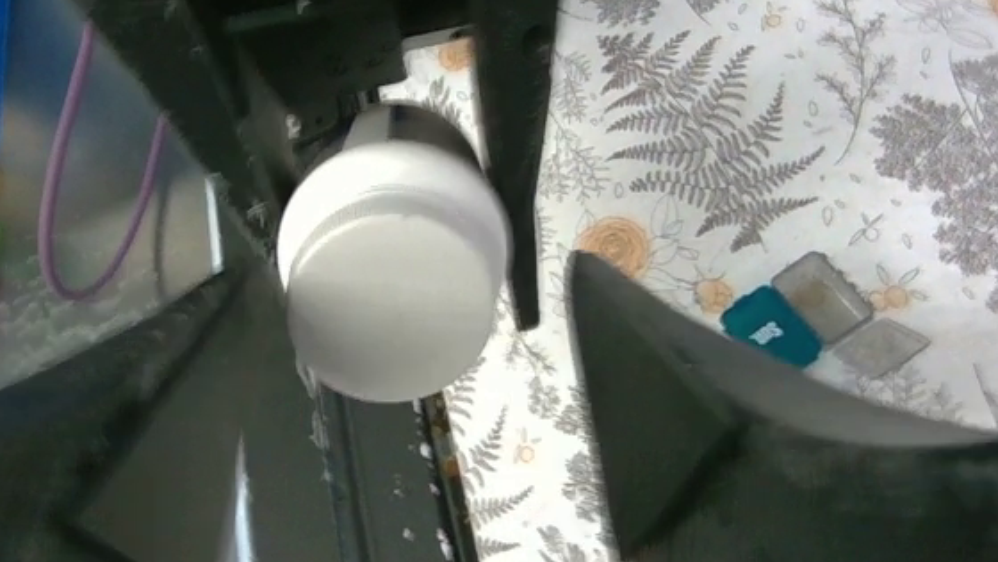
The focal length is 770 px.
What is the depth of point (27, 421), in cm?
6.8
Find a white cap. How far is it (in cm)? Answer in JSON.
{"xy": [394, 239], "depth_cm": 13.7}
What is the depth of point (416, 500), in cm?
41.3
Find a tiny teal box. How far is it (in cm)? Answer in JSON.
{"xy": [761, 320], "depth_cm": 35.3}
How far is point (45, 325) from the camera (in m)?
0.584
